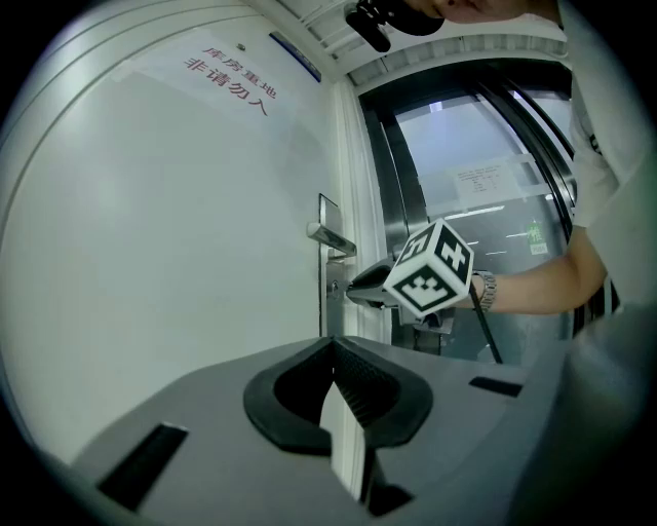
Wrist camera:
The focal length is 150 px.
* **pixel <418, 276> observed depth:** 5.4 in
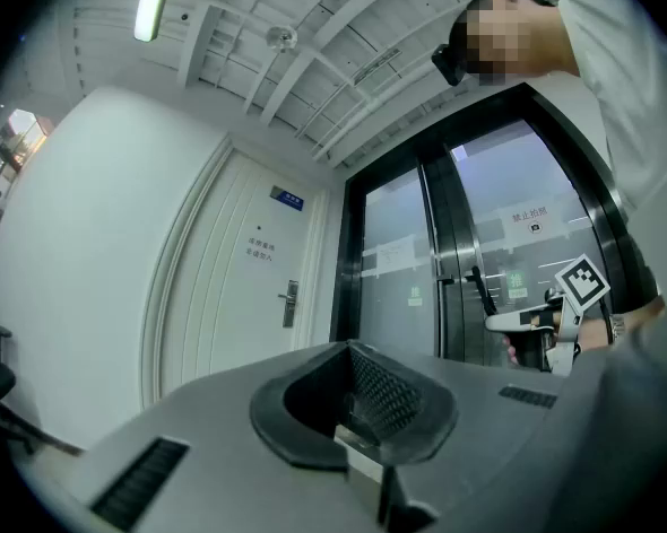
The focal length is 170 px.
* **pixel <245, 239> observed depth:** 43.3 in
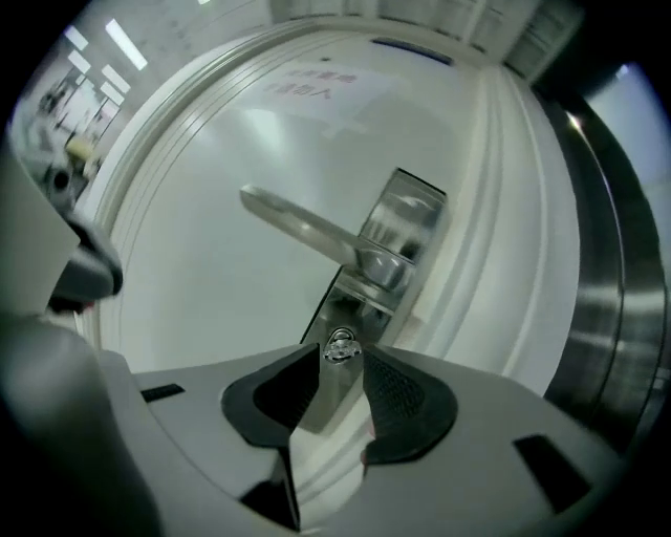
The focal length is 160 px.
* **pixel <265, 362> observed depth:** 2.9 in
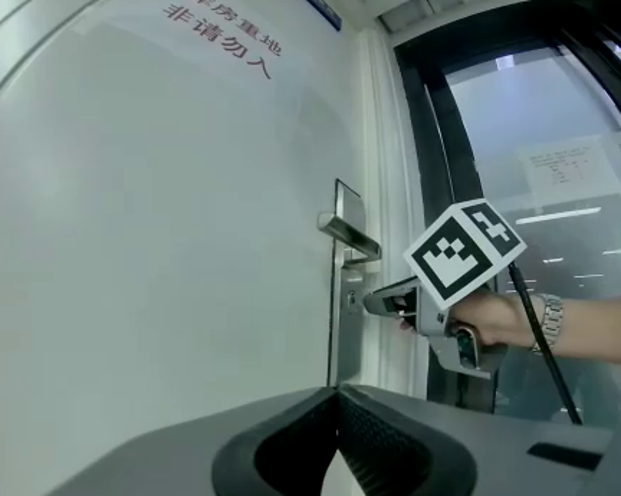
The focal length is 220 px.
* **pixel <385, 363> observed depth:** 12.6 in
